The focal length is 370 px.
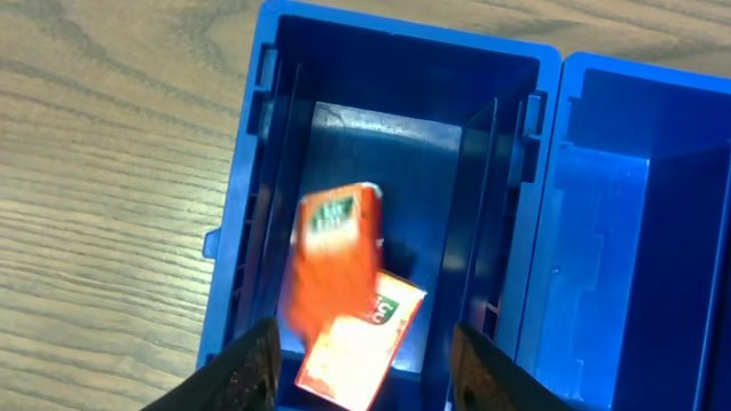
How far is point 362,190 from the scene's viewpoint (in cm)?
16.0

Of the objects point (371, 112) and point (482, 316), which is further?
point (371, 112)

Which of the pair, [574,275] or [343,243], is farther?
[574,275]

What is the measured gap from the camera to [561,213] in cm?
19.6

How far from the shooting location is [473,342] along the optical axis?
2.99 inches

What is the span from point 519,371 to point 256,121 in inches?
3.93

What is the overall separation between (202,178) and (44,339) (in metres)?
0.122

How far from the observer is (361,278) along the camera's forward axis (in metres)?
0.157

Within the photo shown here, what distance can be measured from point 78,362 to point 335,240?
0.539ft

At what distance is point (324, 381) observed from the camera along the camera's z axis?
16.5cm

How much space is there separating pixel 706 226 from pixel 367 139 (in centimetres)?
15.7

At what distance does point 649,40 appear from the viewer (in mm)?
206

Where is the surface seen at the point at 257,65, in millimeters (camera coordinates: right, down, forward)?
(-34, -44, 116)

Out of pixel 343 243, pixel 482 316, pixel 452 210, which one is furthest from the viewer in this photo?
pixel 452 210

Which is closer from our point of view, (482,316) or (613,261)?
(482,316)

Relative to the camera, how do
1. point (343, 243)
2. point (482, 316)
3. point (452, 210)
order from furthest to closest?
point (452, 210) → point (343, 243) → point (482, 316)

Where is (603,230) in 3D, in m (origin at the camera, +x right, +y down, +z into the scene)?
(0.125, 0.013, 0.196)

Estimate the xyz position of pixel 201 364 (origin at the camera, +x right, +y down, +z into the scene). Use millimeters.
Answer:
(-50, 49, 112)

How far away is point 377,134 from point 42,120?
0.186 metres

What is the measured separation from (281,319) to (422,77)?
132 millimetres

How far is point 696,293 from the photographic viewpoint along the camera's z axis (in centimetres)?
16.3

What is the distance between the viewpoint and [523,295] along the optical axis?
115mm

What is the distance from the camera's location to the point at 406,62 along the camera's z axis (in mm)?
136
